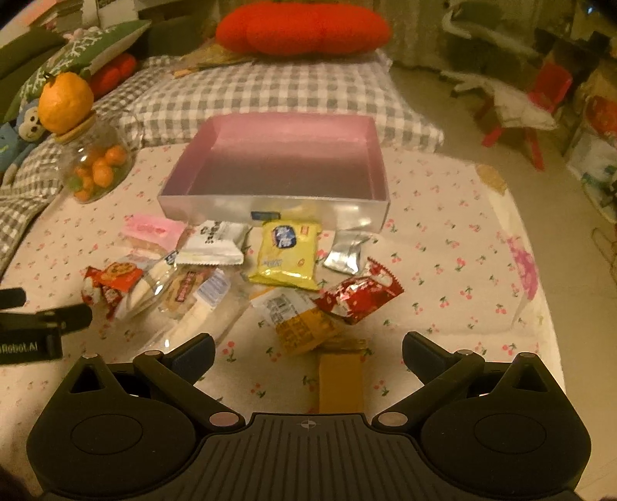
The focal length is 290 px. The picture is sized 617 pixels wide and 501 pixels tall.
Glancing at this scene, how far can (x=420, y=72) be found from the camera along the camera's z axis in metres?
1.59

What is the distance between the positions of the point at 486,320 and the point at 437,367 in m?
0.20

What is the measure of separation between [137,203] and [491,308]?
1.542 feet

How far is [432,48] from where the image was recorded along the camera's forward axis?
4.712 feet

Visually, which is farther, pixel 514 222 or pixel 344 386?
pixel 514 222

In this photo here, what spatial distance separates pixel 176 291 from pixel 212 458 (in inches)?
9.17

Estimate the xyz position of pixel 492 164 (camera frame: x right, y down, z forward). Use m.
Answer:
(0.747, -0.411, 0.949)

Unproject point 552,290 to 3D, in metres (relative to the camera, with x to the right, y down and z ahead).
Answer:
(0.728, 0.073, 0.631)

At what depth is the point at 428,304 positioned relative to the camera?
260mm

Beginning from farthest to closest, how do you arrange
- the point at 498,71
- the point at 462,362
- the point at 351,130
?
1. the point at 498,71
2. the point at 351,130
3. the point at 462,362

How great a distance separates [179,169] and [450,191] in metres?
0.36

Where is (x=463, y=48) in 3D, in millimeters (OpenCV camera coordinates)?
(1021, -1437, 1291)

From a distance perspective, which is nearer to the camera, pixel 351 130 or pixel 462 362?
pixel 462 362

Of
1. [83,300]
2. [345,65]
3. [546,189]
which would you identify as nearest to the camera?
[83,300]

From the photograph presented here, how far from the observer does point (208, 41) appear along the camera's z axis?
47.1cm

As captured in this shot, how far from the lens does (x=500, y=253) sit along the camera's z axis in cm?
29.6

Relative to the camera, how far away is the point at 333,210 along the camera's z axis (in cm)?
28.9

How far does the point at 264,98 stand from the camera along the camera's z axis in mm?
403

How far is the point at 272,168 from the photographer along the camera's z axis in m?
0.38

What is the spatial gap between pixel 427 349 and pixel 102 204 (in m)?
0.47

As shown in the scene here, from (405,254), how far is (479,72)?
6.266 ft

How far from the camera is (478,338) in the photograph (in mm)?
237

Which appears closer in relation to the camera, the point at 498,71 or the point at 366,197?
the point at 366,197
